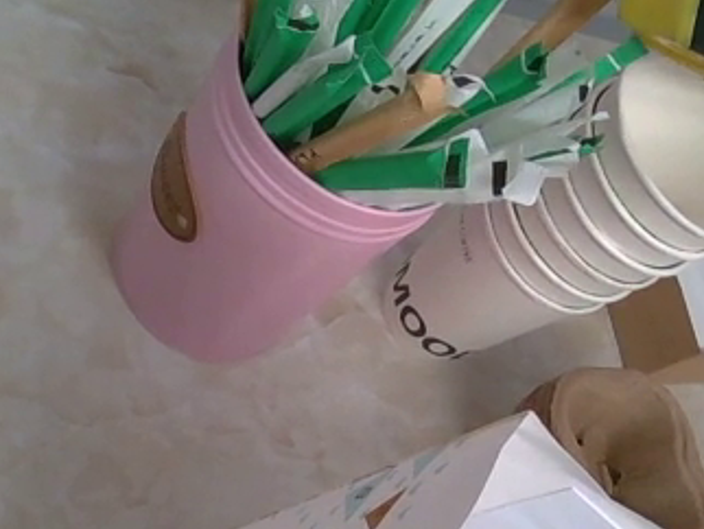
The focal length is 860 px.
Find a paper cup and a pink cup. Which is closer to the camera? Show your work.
Paper cup: pixel (455, 302), depth ≈ 44.4 cm
Pink cup: pixel (221, 265), depth ≈ 36.3 cm
Comparison: 36.3 < 44.4
Closer to the camera: pink cup
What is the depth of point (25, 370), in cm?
39.6
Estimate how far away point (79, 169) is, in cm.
44.2
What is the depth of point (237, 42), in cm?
30.5
